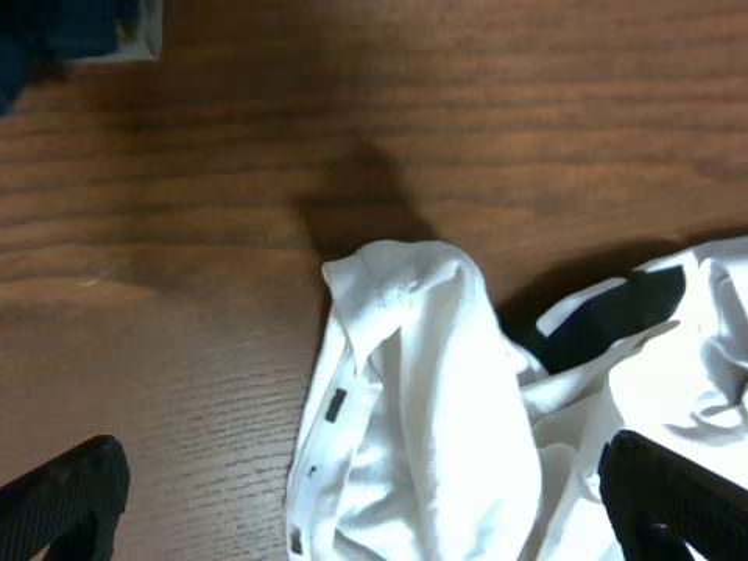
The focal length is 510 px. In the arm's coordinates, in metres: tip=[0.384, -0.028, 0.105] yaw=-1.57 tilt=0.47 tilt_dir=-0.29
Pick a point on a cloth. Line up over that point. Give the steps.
Cloth: pixel (698, 352)
Where the gripper would land: (322, 362)
Gap right in the image ≈ 0.159 m
Gap up in the image ≈ 0.005 m
Image right, in the arm's axes = (cos(yaw), sin(yaw)) = (cos(-1.57), sin(-1.57)) = (0.001, -1.000)
Image up, in the arm's axes = (-sin(yaw), cos(yaw)) = (1.000, 0.001)
Move = gap right * image right + gap up * image up = 0.159 * (0.001, -1.000) + 0.005 * (1.000, 0.001) = (0.005, -0.159) m
New position = tip + move = (0.384, -0.028) + (0.005, -0.159) = (0.389, -0.187) m
Distance to move = sqrt(0.005^2 + (-0.159)^2) = 0.159 m
Already lined up (within 0.02 m)? 0.159 >= 0.02, so no
